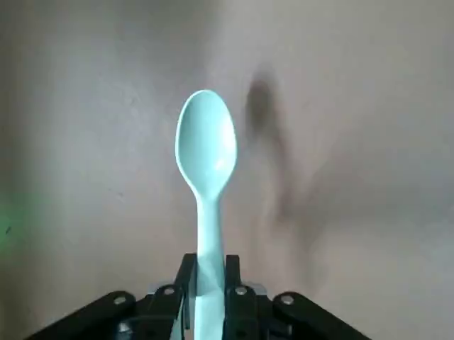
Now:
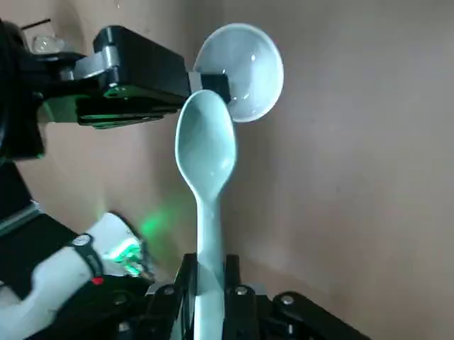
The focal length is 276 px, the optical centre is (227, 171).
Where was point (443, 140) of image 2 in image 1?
[277, 267]
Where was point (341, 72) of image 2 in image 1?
[154, 135]
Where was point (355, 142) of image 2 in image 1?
[173, 236]
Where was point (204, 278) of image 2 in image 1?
moved
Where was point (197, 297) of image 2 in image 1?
moved
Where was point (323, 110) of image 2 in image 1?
[132, 182]
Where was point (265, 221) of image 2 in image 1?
[70, 299]
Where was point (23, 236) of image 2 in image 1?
out of view
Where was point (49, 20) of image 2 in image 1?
out of view
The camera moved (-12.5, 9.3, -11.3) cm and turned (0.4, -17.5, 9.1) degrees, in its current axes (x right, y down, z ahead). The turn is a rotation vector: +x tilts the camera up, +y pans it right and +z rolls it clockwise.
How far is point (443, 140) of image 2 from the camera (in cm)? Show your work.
Same point in image 1: (277, 267)
Lens distortion: small
With the camera's turn undone = (277, 267) rotated by (-0.4, 17.5, -9.1) degrees = (390, 263)
Shift in y = 263 − 140 = 123 px
Pixels from centre = 263 − 171 = 92 px
Depth = (focal length × move down − pixels from centre × move ahead) ÷ shift = (276 × 9.3 − 92 × (-11.3)) ÷ 123 = (2566.8 − (-1039.6)) ÷ 123 = 3606.4 ÷ 123 = 29.3 cm
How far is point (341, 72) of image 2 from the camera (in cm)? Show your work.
Same point in image 1: (154, 135)
Lens distortion: small
With the camera's turn undone = (154, 135) rotated by (-0.4, 17.5, -9.1) degrees = (235, 143)
Shift in x = 235 − 341 = -106 px
Pixels from centre = 235 − 227 = 8 px
Depth = (focal length × move right − pixels from centre × move ahead) ÷ shift = (276 × (-12.5) − 8 × (-11.3)) ÷ (-106) = (-3450 − (-90.4)) ÷ (-106) = -3359.6 ÷ (-106) = 31.7 cm
